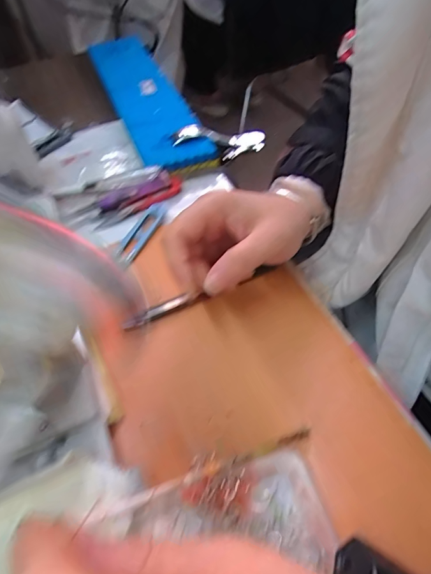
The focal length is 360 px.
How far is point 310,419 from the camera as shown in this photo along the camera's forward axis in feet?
0.811

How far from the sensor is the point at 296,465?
0.762ft

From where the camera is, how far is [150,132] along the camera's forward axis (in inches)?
16.14

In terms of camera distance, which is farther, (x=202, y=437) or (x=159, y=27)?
(x=159, y=27)

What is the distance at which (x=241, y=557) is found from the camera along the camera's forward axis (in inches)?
4.57

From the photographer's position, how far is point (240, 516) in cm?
21.2

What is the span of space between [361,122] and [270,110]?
1.683 meters

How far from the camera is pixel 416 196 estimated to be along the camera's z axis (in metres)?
0.212

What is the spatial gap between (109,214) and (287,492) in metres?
0.282

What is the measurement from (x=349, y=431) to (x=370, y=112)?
194mm

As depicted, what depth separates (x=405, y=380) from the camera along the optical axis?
0.284 meters

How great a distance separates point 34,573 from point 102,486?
130mm

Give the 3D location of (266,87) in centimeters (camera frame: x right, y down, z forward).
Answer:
(23.5, -92.2, 164.5)

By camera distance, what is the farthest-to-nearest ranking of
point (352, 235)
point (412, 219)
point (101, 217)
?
point (101, 217), point (352, 235), point (412, 219)

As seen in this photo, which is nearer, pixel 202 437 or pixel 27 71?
pixel 202 437

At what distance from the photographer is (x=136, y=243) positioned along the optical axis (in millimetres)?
335

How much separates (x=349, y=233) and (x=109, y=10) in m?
0.971

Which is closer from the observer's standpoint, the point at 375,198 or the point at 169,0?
the point at 375,198

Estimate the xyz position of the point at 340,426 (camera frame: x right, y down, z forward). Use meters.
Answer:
(0.080, 0.090, 0.245)

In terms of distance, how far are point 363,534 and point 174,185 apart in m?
0.319

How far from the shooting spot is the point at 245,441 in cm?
24.0

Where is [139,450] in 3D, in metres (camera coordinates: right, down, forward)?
(-0.049, 0.104, 0.236)

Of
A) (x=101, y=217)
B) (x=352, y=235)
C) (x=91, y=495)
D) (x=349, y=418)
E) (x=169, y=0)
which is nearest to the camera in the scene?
(x=91, y=495)
